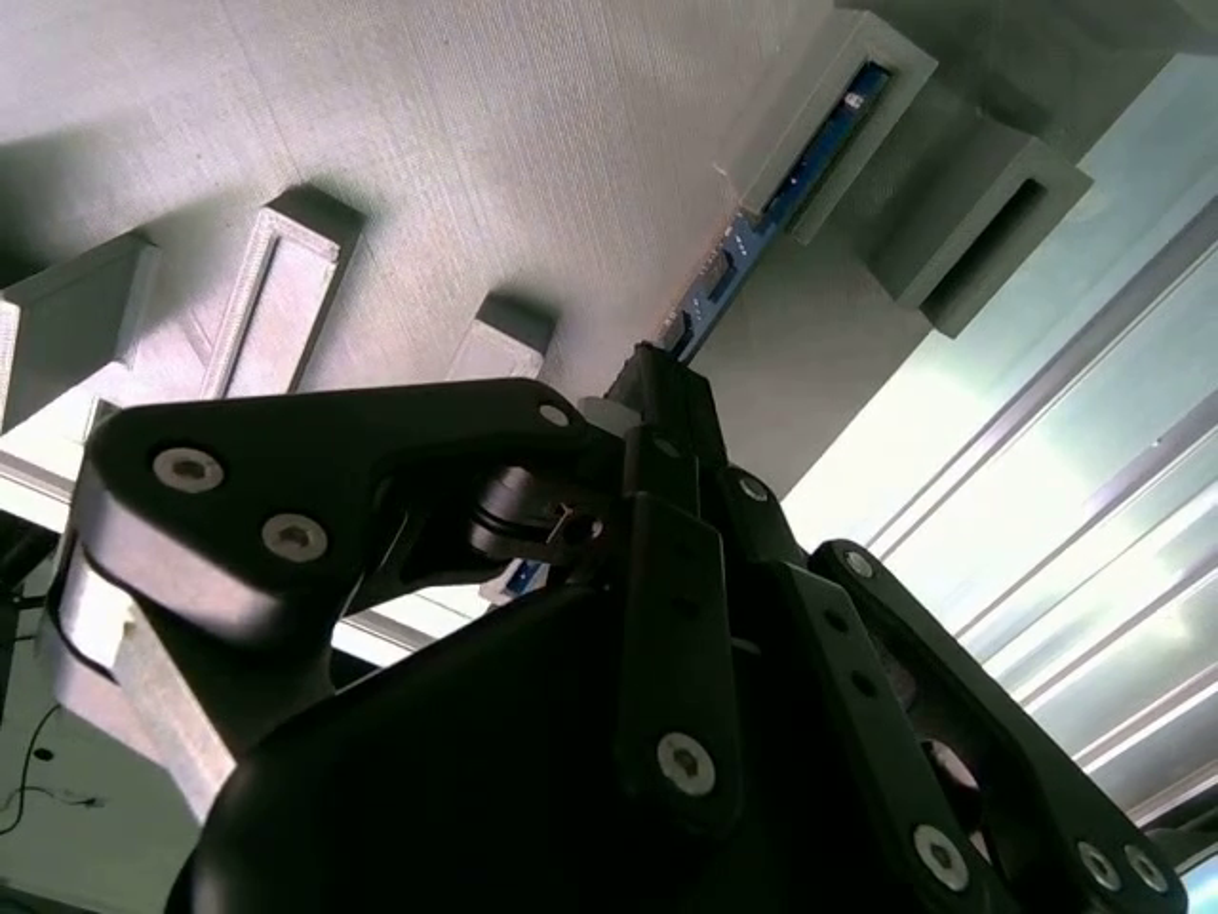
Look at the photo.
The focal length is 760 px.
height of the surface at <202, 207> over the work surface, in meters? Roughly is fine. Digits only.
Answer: 0.00
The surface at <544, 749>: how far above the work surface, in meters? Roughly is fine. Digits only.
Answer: 0.12
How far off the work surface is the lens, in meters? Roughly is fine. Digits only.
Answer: 0.16
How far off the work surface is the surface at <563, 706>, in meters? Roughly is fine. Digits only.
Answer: 0.11
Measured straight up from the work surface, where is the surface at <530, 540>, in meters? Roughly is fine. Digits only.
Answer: 0.07
